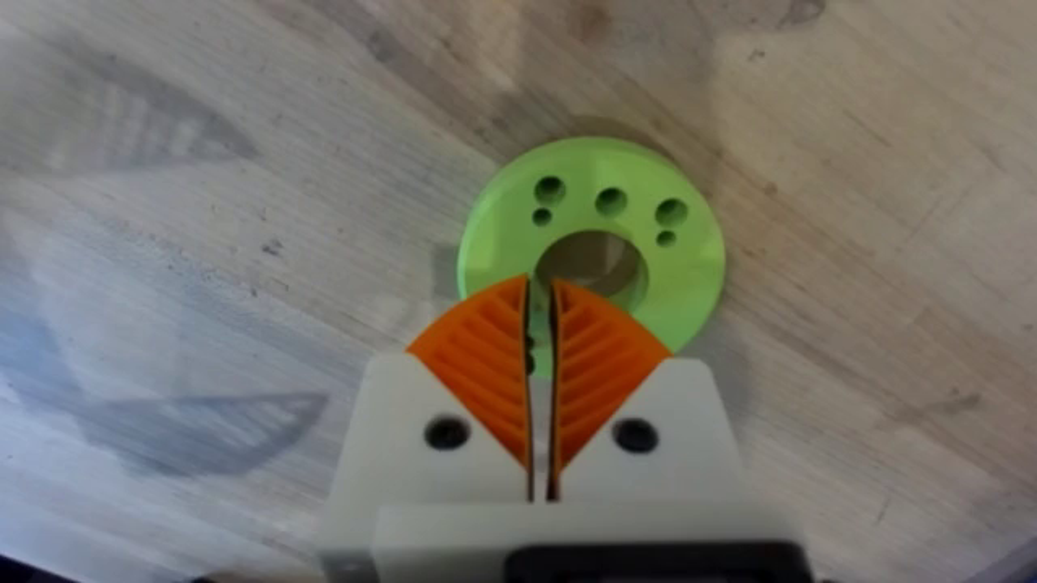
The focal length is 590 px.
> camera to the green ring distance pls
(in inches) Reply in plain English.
About 7.2 inches from the camera.
